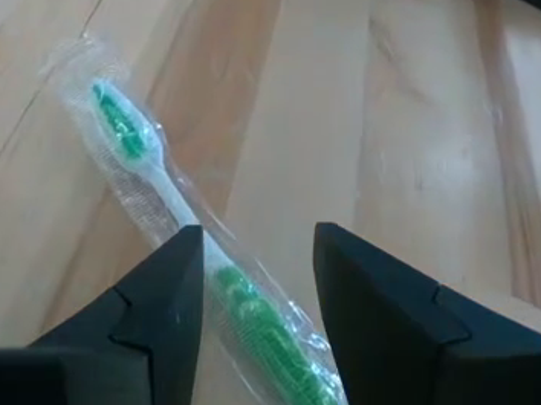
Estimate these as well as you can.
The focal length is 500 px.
(1) What horizontal-and-vertical displacement aligns the gripper with the toothbrush @ <268, 341> in mm? Answer in JSON. Positive means right and up.
Solution: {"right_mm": 3, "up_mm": -35}
(2) Ignoring left-right and up-down, how far ahead of the fingers along the tool axis is the toothbrush @ <268, 341> in mm? Answer in JSON.
Solution: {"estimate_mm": 6}
